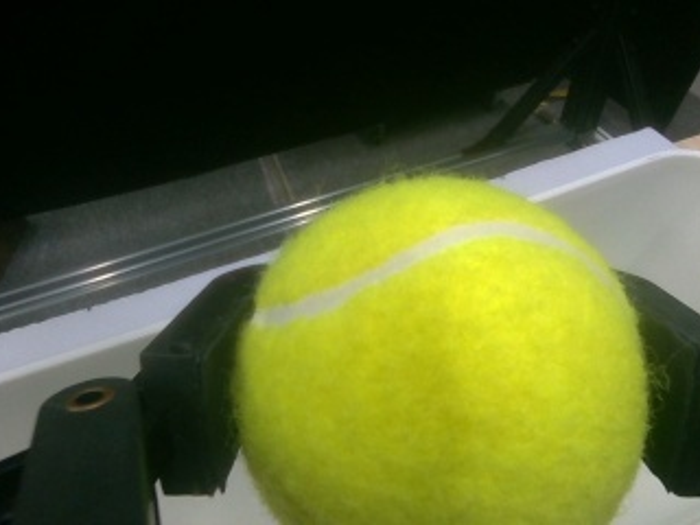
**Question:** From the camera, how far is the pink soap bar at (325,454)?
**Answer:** not in the image

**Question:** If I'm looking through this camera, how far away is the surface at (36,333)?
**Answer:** 9.3 inches

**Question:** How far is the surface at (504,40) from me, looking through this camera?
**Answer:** 45.9 inches

